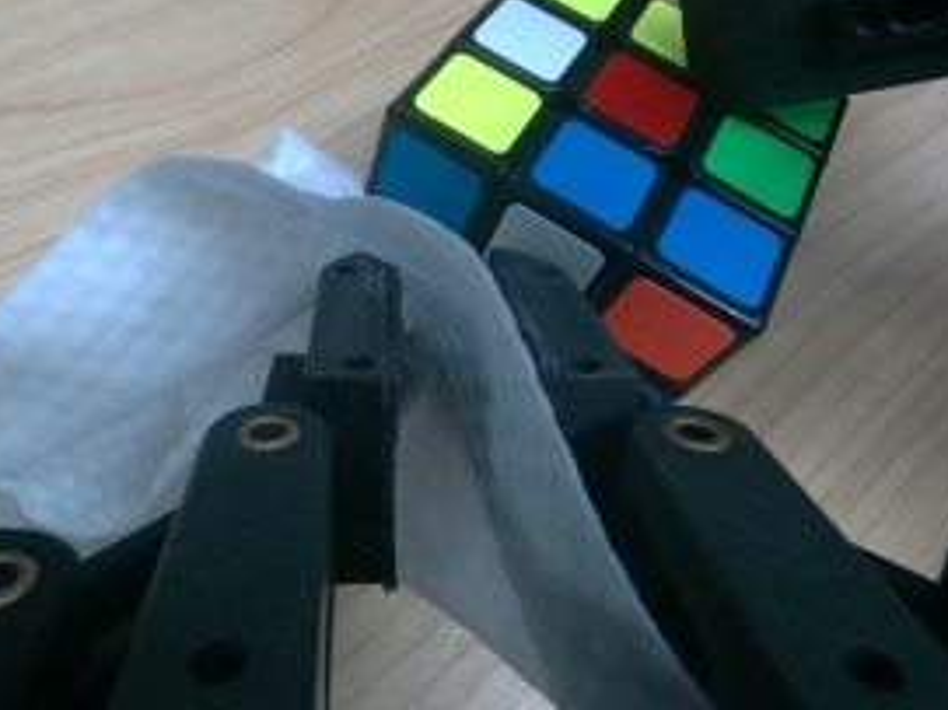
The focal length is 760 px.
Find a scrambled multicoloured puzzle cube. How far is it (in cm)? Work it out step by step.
Pixel: (554, 145)
Endpoints: (458, 40), (780, 269)
Apparent size = √((780 - 458)² + (269 - 40)²) = 395 px
Real size ≈ 5.6 cm
Depth = focal length × real size / apparent size = 760 × 5.6 / 395 = 10.8 cm
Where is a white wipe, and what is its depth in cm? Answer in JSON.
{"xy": [127, 344], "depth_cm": 10.6}
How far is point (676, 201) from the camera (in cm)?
10.6
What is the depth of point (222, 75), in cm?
17.8
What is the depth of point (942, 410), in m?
0.161
